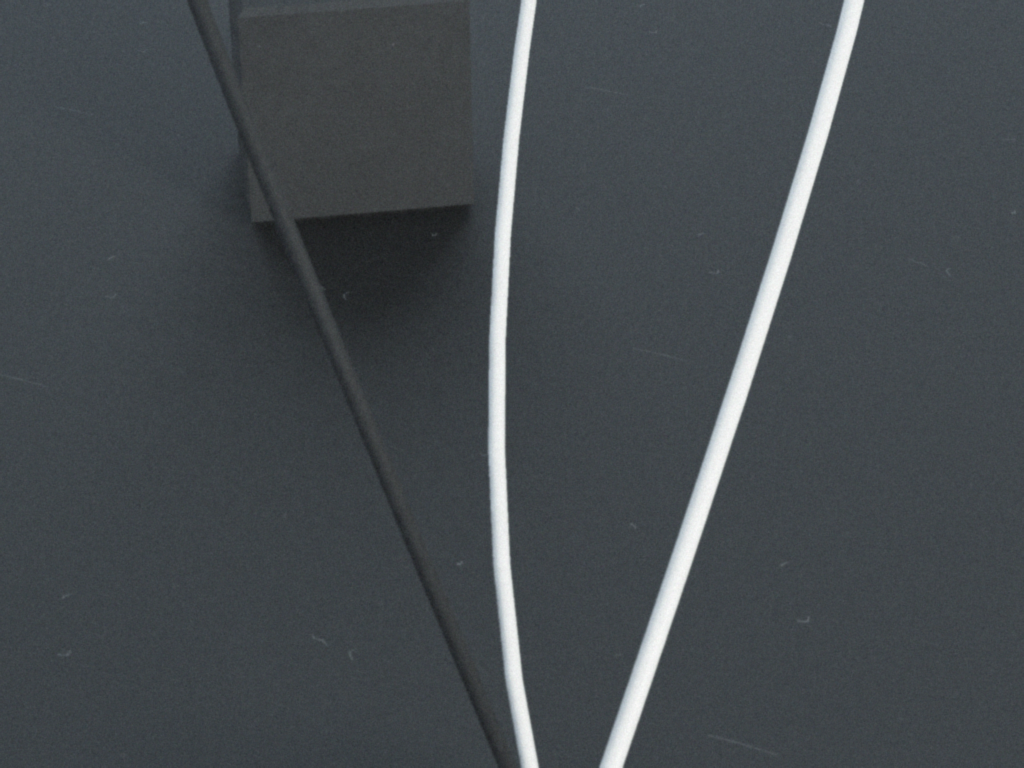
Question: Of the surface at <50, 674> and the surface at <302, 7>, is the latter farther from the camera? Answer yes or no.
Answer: Yes.

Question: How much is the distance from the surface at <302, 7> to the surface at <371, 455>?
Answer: 37.6 cm.

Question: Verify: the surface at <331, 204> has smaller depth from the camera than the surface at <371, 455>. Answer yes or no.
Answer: No.

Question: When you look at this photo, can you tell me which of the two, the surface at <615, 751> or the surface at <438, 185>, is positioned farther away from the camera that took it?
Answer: The surface at <438, 185>.

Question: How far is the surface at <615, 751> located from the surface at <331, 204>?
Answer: 35.5 cm.

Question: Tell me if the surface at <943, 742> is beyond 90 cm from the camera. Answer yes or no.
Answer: No.

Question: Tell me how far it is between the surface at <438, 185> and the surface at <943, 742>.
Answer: 29.7 cm.

